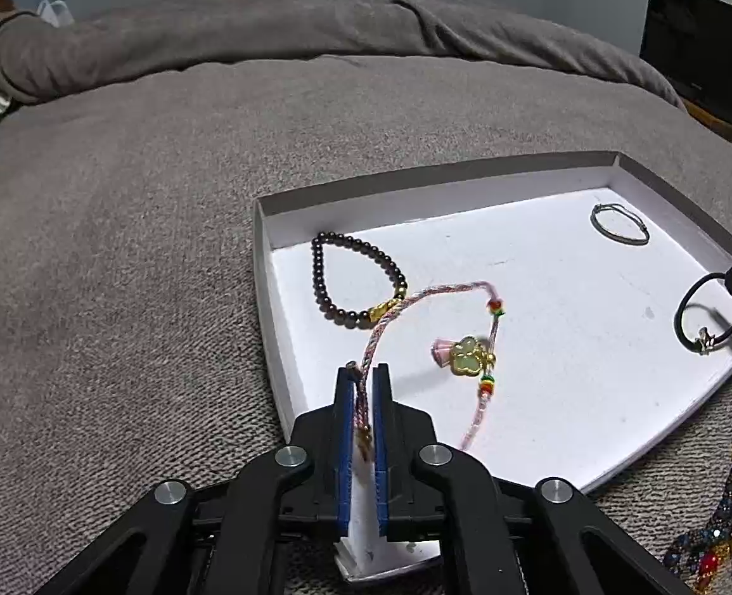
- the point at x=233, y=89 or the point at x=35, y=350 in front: The point at x=35, y=350
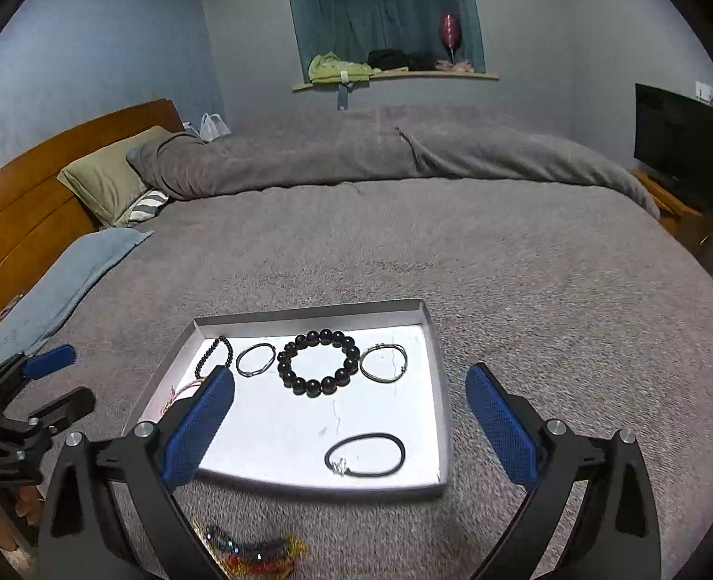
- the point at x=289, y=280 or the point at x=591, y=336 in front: The point at x=591, y=336
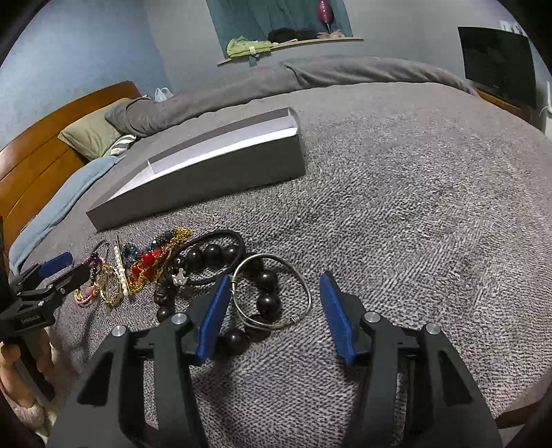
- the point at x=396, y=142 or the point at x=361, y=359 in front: The point at x=361, y=359
